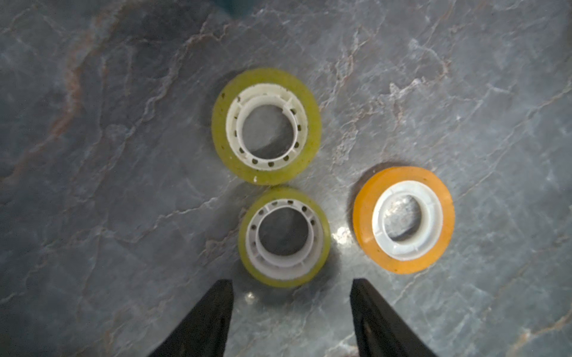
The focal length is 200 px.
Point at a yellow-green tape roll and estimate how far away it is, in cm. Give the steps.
Location: (261, 87)
Opposite edges: (211, 126), (321, 126)
Span in pixels = 321 − 211 = 110 px
Actual span ≈ 4.9 cm
Distance = focal length × actual span ÷ span in pixels = 200 × 4.9 ÷ 110 = 8.9 cm
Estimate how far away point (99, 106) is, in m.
0.097
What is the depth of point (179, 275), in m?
0.105
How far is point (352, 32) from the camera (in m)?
0.105
